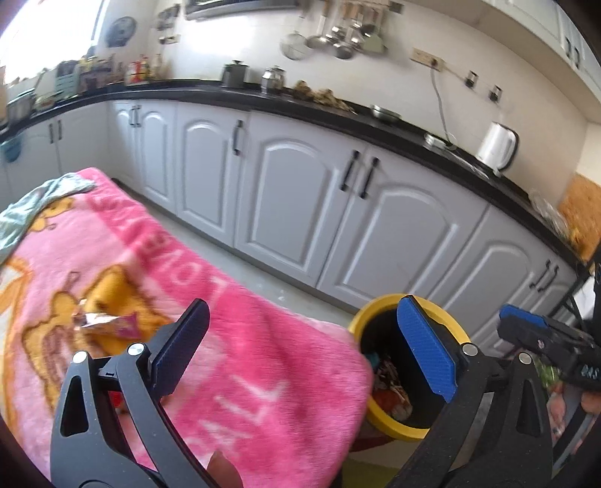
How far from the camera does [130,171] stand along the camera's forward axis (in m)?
1.117

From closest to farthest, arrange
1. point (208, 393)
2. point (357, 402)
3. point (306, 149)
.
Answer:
point (208, 393) → point (357, 402) → point (306, 149)

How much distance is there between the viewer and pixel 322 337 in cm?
24.1

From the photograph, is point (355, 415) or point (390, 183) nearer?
point (355, 415)

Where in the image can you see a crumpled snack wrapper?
(103, 323)

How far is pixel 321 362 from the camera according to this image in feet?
0.711

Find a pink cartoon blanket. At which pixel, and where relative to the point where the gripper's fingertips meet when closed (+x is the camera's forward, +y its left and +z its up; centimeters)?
[233, 338], offset (8.6, 6.9, -6.8)

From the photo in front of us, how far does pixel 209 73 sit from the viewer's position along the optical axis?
1.172 metres

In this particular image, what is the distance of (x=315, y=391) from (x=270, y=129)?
0.691 meters

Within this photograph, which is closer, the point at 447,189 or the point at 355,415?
the point at 355,415

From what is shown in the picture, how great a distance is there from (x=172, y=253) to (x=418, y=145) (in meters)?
0.579

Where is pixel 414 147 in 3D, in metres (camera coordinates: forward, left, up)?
(0.506, -0.290, 0.233)

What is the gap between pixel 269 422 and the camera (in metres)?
0.152

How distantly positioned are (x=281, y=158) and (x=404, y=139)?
0.378m

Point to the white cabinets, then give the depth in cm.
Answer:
(301, 210), 76.8 cm

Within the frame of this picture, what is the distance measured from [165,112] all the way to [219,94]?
0.363 metres

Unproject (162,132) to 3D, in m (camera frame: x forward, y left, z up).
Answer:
(0.854, 0.639, 0.495)

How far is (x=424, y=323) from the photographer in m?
0.084

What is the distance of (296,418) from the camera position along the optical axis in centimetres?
16.0

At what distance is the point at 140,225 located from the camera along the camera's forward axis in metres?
0.301
